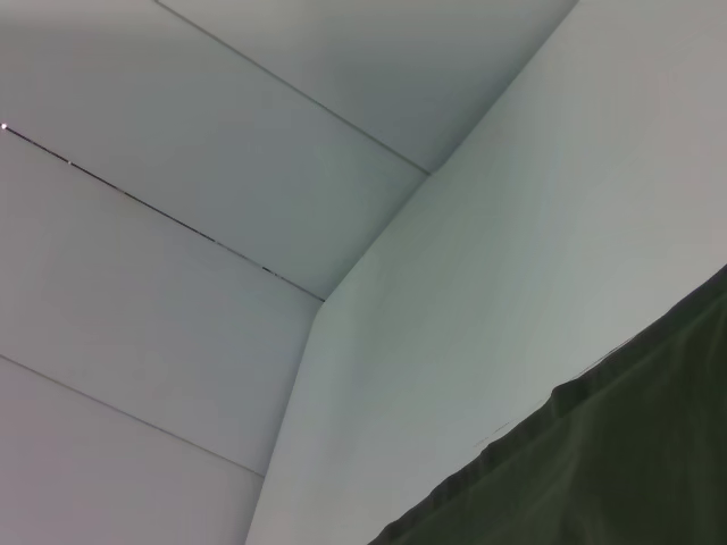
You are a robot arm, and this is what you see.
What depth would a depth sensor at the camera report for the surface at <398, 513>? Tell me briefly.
The scene depth at the surface at <398, 513> is 603 mm.

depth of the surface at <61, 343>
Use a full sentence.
Measured from the camera, the surface at <61, 343> is 1026 mm away.

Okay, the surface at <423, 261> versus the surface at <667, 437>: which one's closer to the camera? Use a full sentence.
Depth-wise, of the surface at <423, 261> and the surface at <667, 437>, the nearer is the surface at <667, 437>.

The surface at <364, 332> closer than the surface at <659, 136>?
nope

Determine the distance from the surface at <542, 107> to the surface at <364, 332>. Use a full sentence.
The surface at <542, 107> and the surface at <364, 332> are 391 mm apart.

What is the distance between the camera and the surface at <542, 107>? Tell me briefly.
The depth of the surface at <542, 107> is 789 mm.

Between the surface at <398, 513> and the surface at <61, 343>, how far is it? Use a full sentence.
The real-world distance between the surface at <61, 343> and the surface at <398, 513> is approximately 648 mm.

